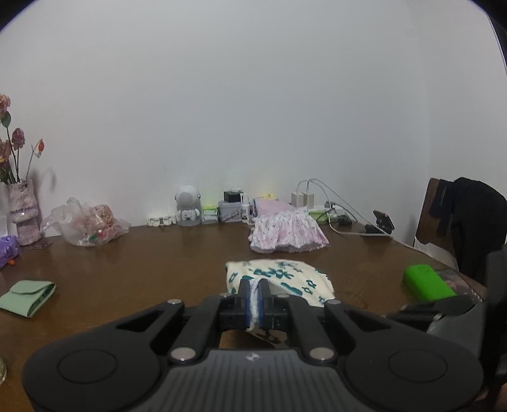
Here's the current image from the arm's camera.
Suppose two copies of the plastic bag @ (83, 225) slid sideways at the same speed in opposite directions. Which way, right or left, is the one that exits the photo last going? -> right
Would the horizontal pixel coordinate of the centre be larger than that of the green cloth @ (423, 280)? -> no
